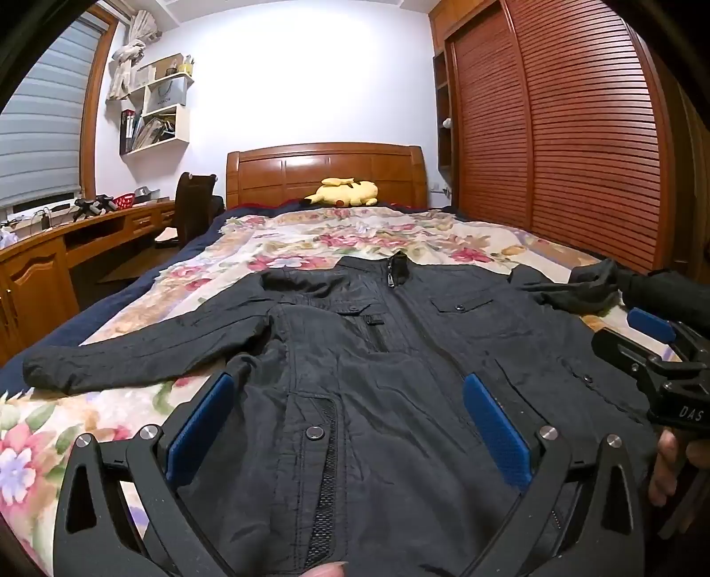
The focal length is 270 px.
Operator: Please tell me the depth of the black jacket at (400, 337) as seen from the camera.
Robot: 13.8in or so.
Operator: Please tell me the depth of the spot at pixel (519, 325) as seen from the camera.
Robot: 14.1in or so.
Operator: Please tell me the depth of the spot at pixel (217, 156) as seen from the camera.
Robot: 64.1in or so.
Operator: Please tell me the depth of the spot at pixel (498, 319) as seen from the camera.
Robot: 15.0in or so.
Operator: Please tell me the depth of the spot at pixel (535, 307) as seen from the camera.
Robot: 15.9in or so.
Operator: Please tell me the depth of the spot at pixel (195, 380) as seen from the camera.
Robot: 10.5in or so.
